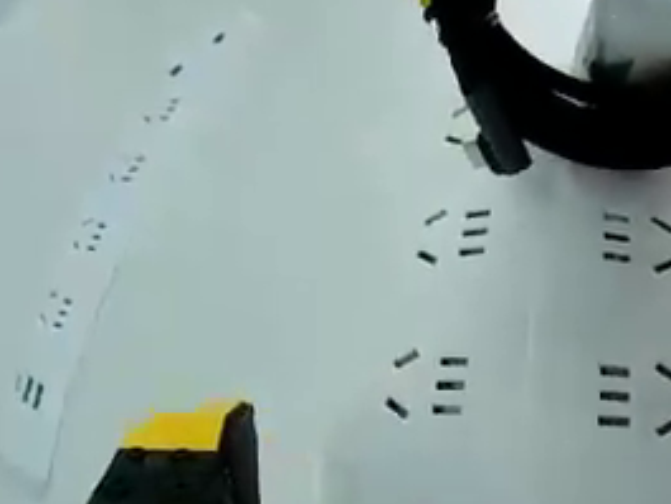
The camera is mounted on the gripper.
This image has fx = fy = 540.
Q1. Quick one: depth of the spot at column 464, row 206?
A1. The camera is 19.1 centimeters from the spot at column 464, row 206.

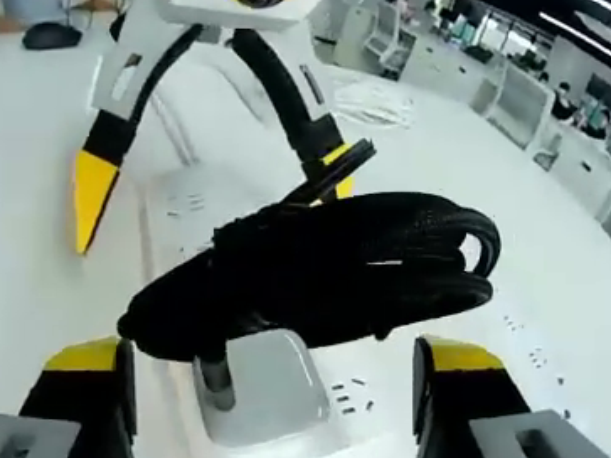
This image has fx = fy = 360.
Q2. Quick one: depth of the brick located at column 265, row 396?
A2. The camera is 9.1 centimeters from the brick located at column 265, row 396.

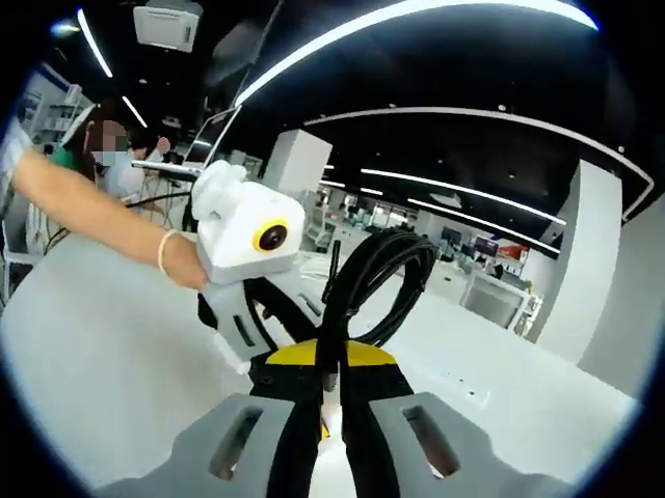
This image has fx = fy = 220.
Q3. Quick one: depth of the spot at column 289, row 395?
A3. The camera is 6.2 centimeters from the spot at column 289, row 395.

